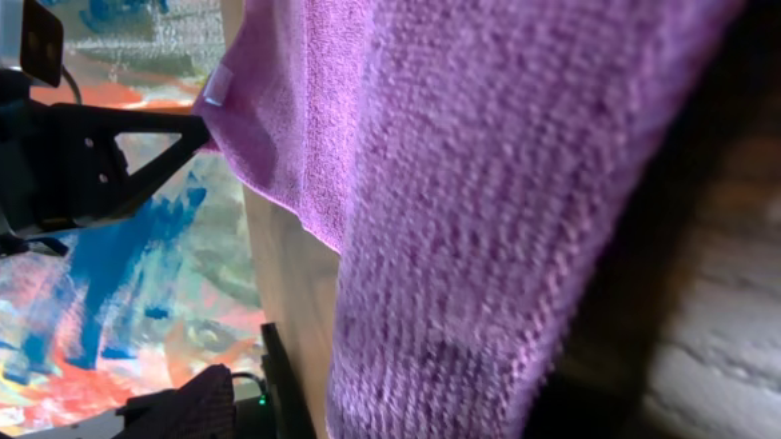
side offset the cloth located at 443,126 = right by 0.6 in
